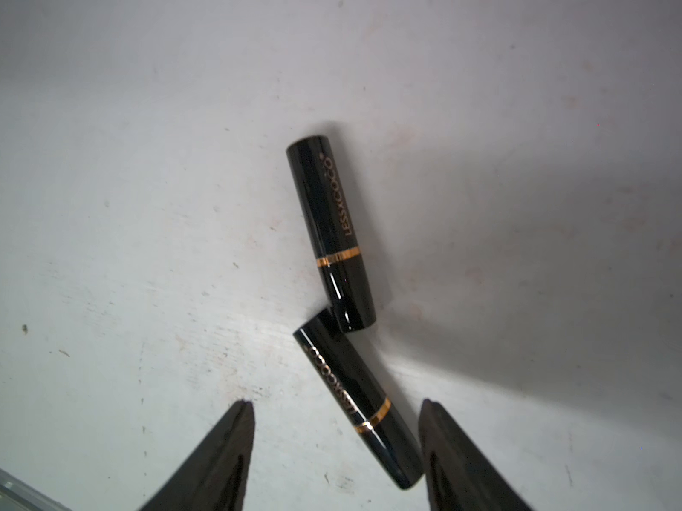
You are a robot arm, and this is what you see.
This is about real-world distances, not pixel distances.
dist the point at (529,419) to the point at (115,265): 9.2 inches.
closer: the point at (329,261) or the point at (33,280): The point at (329,261).
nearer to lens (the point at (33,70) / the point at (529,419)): The point at (529,419).
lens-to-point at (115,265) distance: 6.8 inches.
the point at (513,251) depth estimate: 4.8 inches.
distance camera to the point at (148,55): 5.9 inches.
